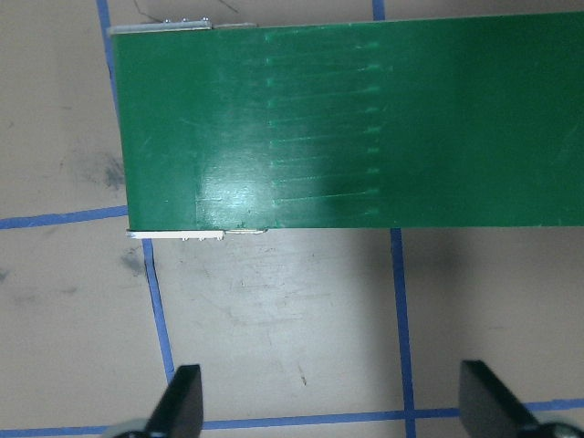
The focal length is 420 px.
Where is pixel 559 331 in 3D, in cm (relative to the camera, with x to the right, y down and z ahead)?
(25.3, 10.9, 40.3)

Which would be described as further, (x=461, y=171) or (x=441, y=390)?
(x=441, y=390)

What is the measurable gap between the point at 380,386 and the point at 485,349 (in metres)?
0.109

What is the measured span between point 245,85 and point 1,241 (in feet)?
1.027

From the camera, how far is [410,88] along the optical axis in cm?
31.4

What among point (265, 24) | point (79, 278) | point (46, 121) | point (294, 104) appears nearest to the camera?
point (294, 104)

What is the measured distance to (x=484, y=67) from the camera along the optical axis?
0.310 metres

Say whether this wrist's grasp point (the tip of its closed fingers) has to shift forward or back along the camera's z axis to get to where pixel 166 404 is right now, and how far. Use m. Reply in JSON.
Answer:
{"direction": "back", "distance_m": 0.042}

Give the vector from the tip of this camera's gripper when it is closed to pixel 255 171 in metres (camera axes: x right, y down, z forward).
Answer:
(-0.043, -0.095, 0.167)

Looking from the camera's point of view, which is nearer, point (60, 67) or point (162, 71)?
point (162, 71)

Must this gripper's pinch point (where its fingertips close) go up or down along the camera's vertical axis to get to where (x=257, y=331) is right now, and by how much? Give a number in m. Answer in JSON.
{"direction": "down", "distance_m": 0.056}

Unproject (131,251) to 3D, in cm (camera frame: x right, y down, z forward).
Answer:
(-16.4, 3.3, 42.2)

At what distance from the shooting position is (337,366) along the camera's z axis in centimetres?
42.6

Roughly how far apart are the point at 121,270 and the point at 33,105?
0.590 ft

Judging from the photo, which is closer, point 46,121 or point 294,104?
point 294,104

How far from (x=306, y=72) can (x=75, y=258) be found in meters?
0.298

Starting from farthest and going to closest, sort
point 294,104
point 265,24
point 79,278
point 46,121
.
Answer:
point 79,278
point 46,121
point 265,24
point 294,104

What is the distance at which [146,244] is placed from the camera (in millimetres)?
419

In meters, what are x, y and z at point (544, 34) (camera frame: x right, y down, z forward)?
(0.180, -0.134, 0.304)

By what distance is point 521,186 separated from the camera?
319 millimetres

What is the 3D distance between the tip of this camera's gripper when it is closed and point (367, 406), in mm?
307

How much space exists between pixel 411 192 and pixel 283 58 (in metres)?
0.139

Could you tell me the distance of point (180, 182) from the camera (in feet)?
1.091

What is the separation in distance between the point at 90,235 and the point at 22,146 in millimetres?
108

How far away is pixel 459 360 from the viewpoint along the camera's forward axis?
41.4 cm

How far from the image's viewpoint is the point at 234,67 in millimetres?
316

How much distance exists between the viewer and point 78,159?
409mm
